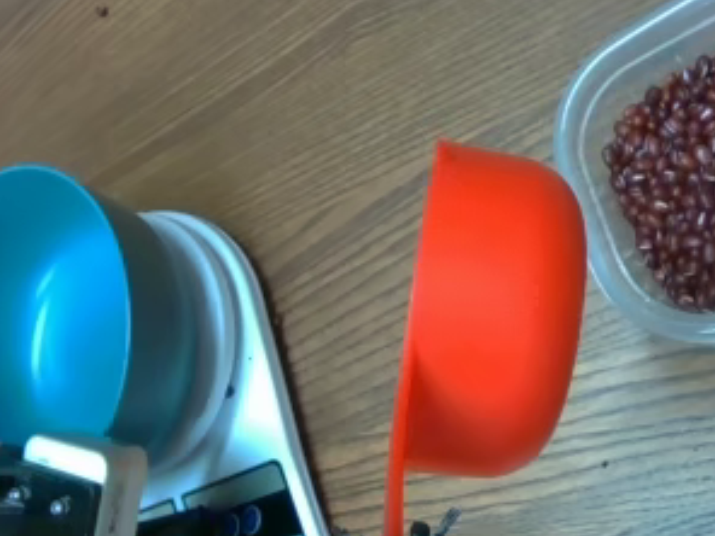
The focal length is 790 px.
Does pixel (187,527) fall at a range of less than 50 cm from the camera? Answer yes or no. yes
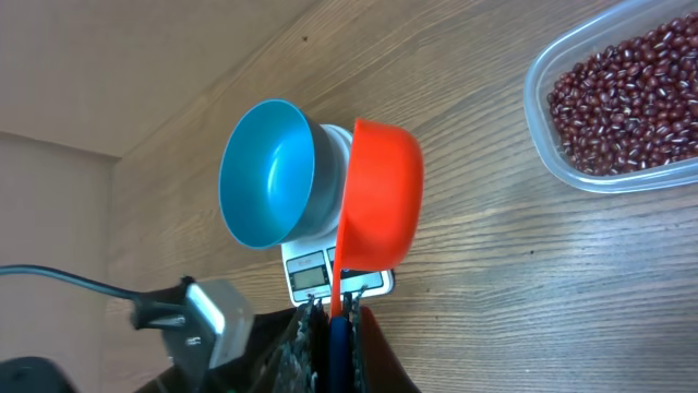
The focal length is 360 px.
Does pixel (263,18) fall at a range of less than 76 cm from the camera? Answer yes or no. yes
